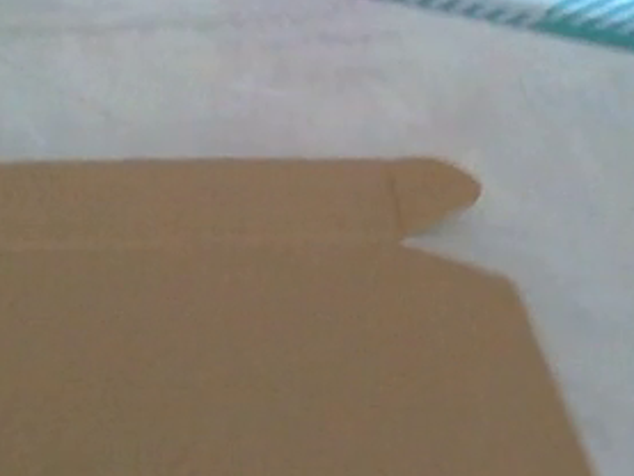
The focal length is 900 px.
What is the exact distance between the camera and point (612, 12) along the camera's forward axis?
18.62 inches

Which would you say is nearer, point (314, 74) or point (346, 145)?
point (346, 145)

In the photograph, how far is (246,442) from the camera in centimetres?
28.3

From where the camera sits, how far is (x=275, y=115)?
1.249ft

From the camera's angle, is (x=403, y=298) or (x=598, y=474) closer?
(x=598, y=474)

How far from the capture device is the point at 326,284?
328 millimetres

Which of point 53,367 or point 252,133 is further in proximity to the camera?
point 252,133

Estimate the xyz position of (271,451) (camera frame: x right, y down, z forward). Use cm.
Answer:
(-1.4, 6.7, 28.2)

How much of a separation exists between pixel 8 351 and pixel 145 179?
0.290 feet

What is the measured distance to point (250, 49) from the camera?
40.6 centimetres

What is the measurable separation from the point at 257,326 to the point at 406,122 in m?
0.129

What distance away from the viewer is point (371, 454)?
0.288 meters

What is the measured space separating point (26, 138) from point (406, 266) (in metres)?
0.156

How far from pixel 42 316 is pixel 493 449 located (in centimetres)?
15.5

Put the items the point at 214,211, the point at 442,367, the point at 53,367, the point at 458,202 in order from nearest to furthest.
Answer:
the point at 53,367 → the point at 442,367 → the point at 214,211 → the point at 458,202

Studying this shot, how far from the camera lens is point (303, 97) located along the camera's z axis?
391 millimetres

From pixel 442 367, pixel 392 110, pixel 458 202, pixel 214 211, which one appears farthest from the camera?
pixel 392 110

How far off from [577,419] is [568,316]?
43mm

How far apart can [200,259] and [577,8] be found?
26.5 cm

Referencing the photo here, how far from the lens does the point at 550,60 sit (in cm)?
44.0

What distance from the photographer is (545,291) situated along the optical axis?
1.130ft

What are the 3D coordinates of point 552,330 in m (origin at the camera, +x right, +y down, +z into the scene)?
(0.086, 0.034, 0.333)

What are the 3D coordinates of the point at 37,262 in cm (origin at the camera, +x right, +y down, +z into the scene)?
(-9.8, 0.8, 31.2)
